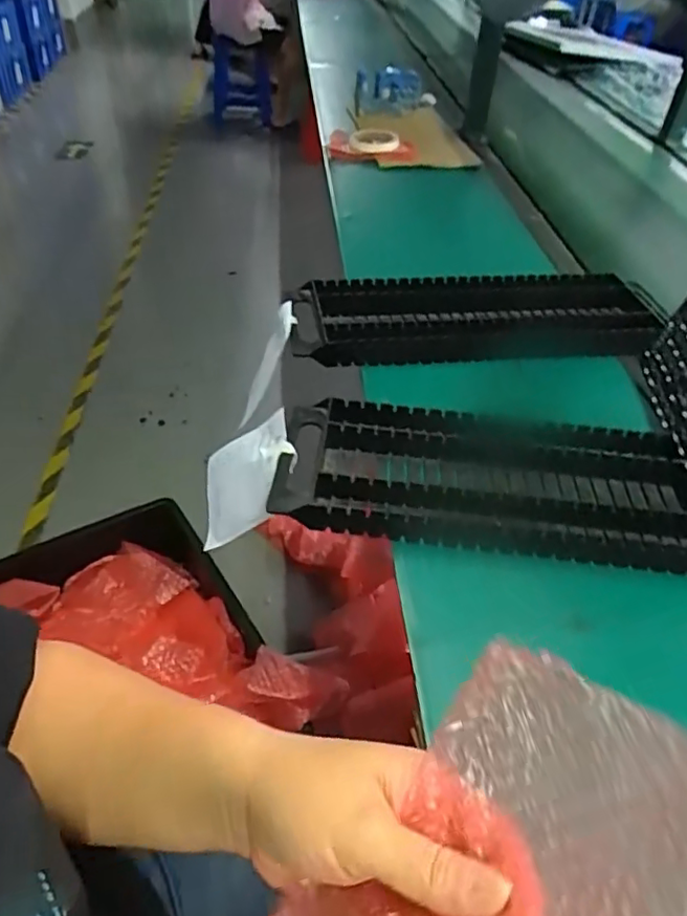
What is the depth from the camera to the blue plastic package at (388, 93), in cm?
131.3
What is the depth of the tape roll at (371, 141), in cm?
116.4
